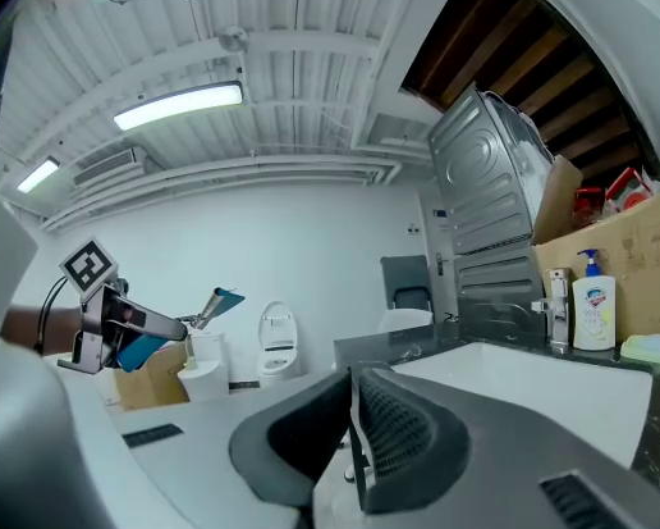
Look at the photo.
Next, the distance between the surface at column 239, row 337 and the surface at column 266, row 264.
Around 0.95 m.

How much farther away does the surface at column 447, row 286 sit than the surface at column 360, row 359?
Around 2.10 m.

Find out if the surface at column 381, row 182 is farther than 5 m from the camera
No.

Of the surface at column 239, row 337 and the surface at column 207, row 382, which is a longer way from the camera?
The surface at column 239, row 337.

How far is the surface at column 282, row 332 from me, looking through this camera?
Around 2.17 m.

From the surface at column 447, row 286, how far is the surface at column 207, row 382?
Around 3.29 m.

